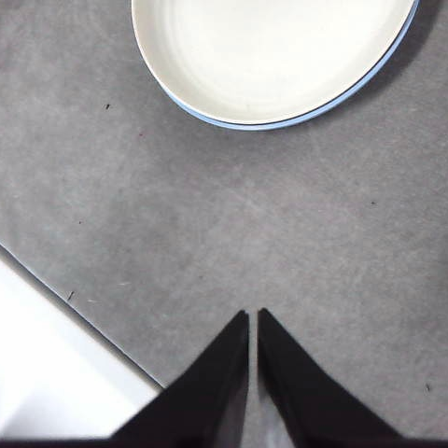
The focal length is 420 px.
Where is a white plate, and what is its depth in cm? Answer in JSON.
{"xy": [246, 64], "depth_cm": 31.3}
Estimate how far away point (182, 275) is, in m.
0.311
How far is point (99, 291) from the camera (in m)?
0.332
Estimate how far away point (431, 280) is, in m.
0.256
